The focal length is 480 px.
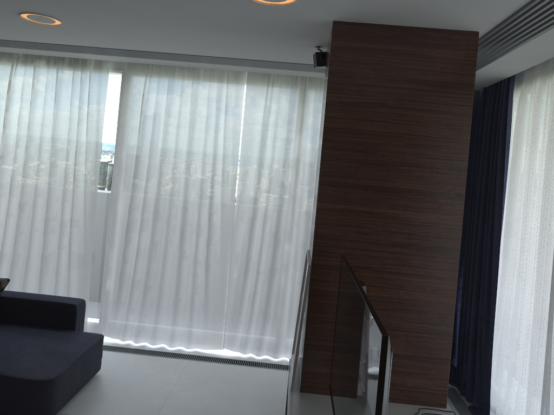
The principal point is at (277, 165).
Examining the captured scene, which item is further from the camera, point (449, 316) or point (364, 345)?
point (449, 316)

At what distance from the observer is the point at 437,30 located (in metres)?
2.60

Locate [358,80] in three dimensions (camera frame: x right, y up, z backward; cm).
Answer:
(45, 46, -262)

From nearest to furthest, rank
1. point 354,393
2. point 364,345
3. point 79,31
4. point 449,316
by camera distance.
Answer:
point 364,345 → point 354,393 → point 449,316 → point 79,31

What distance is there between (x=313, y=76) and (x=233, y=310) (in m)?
2.22

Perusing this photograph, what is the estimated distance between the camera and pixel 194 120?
432 cm

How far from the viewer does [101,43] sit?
368 cm

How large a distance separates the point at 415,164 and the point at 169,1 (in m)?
1.59

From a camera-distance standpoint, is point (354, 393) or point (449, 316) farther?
point (449, 316)

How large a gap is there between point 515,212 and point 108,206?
3.51m

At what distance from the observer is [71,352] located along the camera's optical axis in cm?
334

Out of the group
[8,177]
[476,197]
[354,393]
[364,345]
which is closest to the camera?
[364,345]

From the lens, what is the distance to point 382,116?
2.61 metres

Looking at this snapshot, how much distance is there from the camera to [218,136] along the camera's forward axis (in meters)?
4.32

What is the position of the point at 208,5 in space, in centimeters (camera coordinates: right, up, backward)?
(-37, 86, -256)

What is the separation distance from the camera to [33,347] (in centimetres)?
333

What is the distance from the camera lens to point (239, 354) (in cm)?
434

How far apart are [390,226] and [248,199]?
1975mm

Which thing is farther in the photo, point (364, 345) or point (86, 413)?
point (86, 413)

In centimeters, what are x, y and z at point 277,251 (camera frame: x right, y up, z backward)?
(0, -78, -428)

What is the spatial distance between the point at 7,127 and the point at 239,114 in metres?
2.16

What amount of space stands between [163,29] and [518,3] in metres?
2.08

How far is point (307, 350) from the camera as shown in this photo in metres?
2.61
